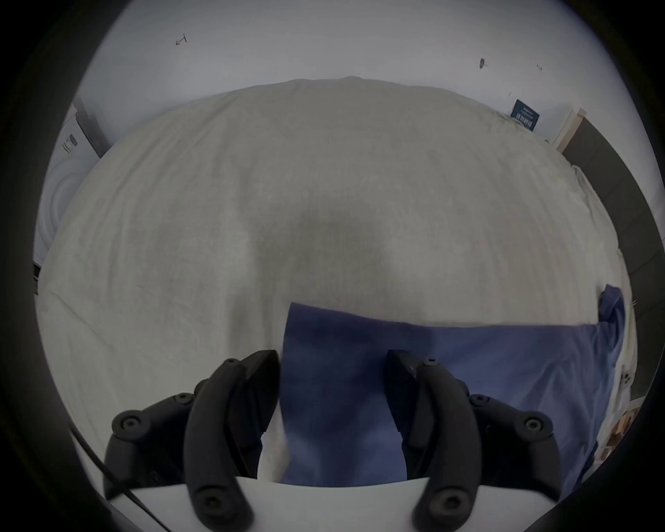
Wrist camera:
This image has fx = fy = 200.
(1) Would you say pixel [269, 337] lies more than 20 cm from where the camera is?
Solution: Nope.
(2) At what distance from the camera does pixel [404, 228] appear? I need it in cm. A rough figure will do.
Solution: 15 cm.
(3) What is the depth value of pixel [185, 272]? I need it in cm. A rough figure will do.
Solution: 13 cm.
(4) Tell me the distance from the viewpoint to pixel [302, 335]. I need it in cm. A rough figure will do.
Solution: 11 cm.
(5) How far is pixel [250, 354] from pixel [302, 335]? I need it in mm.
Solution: 35 mm.
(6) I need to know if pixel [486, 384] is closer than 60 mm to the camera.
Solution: Nope.
